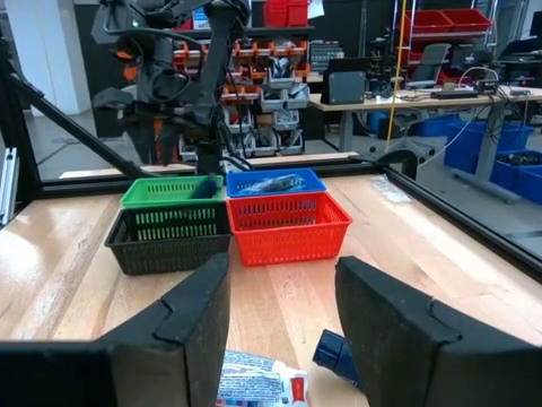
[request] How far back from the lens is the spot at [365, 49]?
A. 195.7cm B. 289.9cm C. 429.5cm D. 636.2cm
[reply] C
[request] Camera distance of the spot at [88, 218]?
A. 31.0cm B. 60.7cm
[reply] B
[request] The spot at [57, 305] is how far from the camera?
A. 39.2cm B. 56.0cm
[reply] A
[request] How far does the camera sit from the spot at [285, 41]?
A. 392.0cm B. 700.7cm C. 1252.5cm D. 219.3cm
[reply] D
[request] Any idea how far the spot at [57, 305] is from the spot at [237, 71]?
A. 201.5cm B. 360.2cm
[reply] A
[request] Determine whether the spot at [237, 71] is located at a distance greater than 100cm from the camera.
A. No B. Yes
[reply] B
